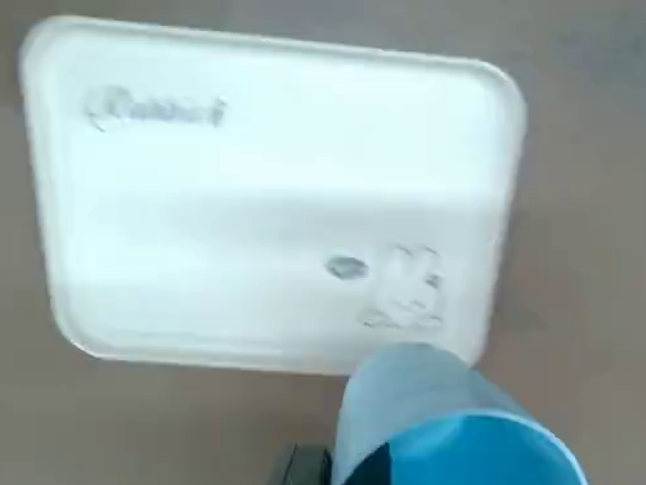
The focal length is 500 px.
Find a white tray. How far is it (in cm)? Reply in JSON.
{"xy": [259, 202], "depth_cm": 33.7}
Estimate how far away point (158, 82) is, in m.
0.308
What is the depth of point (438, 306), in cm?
36.8
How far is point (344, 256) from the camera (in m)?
0.352
